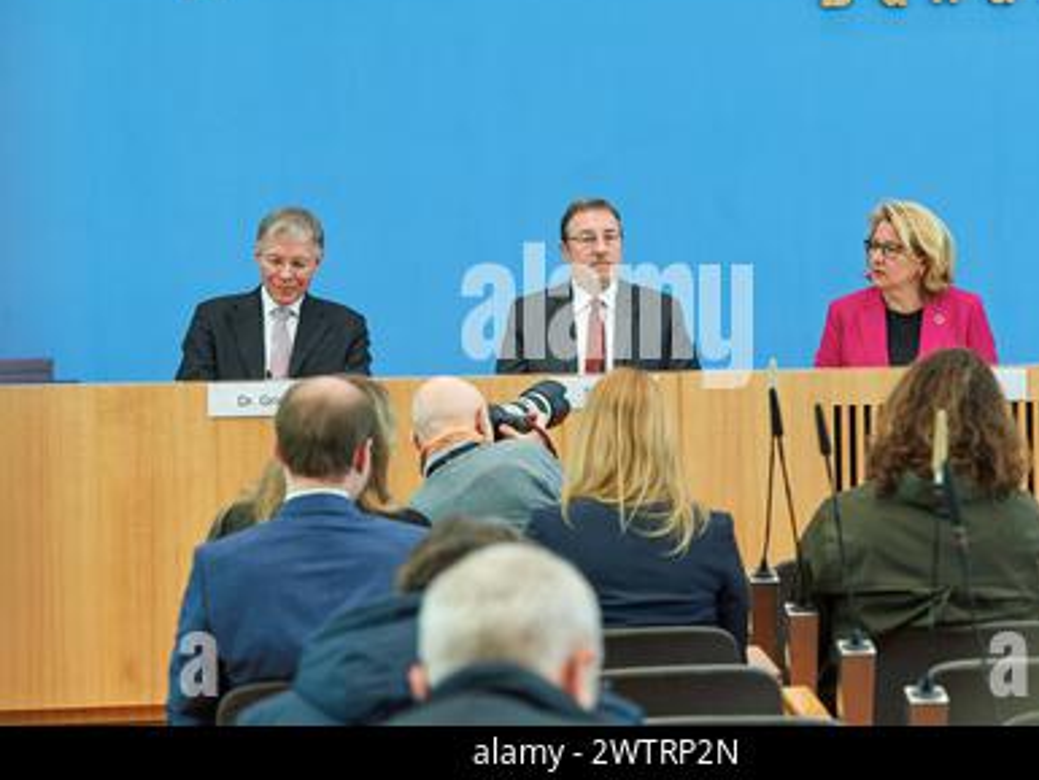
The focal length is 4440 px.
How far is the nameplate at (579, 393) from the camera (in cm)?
1327.7
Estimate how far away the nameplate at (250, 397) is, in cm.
1282.0
